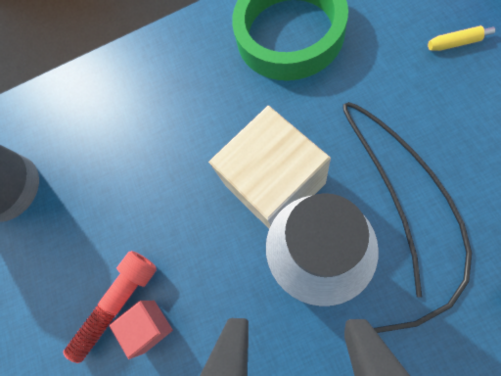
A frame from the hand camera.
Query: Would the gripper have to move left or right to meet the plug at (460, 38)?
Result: right
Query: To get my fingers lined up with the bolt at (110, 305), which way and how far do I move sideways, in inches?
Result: 5 left
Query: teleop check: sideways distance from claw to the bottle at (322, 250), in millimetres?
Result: 12 right
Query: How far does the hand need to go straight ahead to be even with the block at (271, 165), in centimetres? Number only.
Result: 14
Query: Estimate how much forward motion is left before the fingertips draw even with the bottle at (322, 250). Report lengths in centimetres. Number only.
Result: 3
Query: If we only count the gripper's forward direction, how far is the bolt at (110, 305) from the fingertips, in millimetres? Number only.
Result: 121
